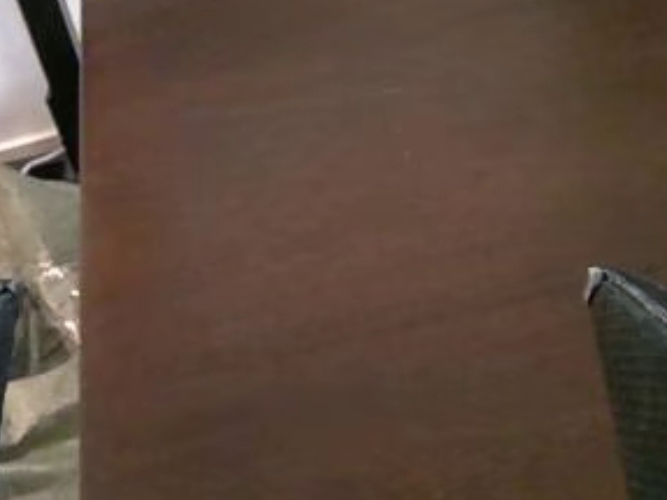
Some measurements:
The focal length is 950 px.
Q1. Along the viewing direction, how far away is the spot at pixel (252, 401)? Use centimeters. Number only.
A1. 26.0

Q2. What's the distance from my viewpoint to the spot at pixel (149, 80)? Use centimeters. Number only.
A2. 41.6

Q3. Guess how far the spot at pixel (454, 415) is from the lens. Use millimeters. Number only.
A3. 245

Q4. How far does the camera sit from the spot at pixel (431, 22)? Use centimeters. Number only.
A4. 41.2

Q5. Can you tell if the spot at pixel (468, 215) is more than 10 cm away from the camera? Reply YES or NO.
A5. YES

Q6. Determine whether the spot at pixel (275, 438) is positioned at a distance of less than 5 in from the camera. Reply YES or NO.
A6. NO

